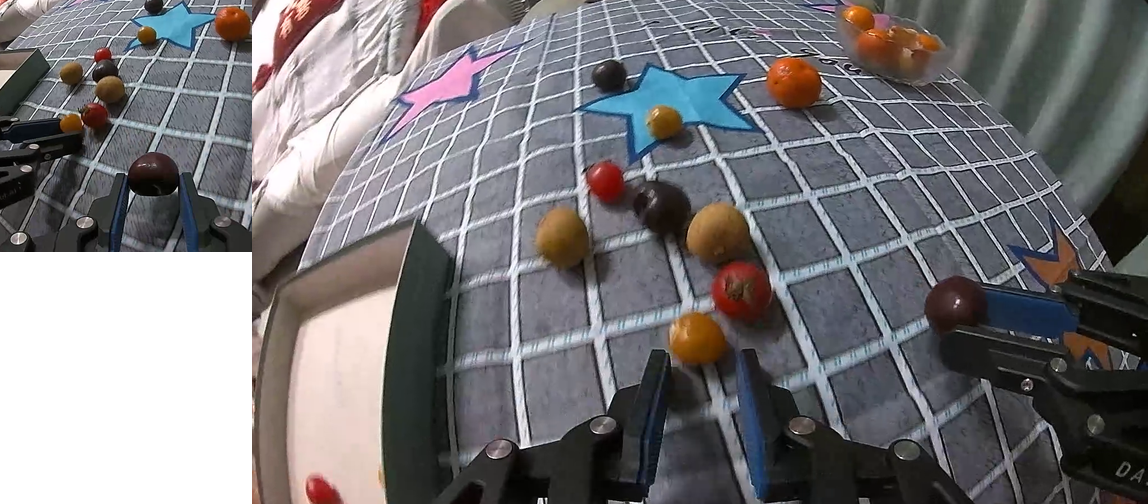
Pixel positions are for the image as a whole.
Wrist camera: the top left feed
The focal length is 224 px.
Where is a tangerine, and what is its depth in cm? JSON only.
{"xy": [232, 23], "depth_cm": 19.8}
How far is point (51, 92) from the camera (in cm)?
25.2
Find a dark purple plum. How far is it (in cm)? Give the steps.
Position in the image: (153, 174)
Opposite edges: (127, 174), (179, 174)
Size in pixels = 179 − 127 = 52 px
Physical size ≈ 2.8 cm
Distance = focal length × physical size / size in pixels = 224 × 2.8 / 52 = 12.1 cm
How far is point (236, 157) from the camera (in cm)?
14.2
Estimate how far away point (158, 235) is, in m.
0.12
